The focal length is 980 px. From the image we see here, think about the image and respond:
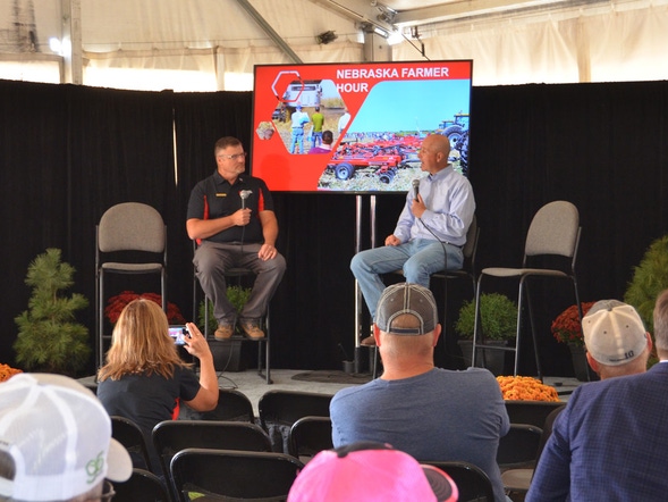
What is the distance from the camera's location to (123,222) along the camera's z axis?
683cm

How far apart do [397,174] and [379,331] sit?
4.14 metres

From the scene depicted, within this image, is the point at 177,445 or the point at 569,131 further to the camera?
the point at 569,131

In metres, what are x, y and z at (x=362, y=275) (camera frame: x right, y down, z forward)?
(0.18, 0.15, 6.17)

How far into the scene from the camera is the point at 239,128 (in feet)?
25.1

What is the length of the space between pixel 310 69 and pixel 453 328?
223 centimetres

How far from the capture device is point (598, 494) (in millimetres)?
1974

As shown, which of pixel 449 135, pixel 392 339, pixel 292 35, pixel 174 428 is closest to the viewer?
pixel 392 339

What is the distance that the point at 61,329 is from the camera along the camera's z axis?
6.84 meters

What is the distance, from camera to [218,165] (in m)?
6.79

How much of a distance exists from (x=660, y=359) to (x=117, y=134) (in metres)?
6.04

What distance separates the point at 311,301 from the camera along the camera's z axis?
780cm

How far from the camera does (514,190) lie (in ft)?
24.1

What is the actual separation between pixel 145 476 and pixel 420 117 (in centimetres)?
451

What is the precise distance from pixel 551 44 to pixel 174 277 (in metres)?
3.47

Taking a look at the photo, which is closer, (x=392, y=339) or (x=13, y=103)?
(x=392, y=339)

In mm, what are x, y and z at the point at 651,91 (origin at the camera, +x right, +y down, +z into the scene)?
(2281, -1145, 6988)

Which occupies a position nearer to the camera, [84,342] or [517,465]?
[517,465]

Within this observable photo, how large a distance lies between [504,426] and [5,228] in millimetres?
5261

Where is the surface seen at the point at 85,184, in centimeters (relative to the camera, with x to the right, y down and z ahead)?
(-187, -50, 740)

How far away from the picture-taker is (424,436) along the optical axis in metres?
2.52

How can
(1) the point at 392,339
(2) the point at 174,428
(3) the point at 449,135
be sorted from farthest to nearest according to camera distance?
(3) the point at 449,135, (2) the point at 174,428, (1) the point at 392,339

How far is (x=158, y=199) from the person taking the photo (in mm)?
7634
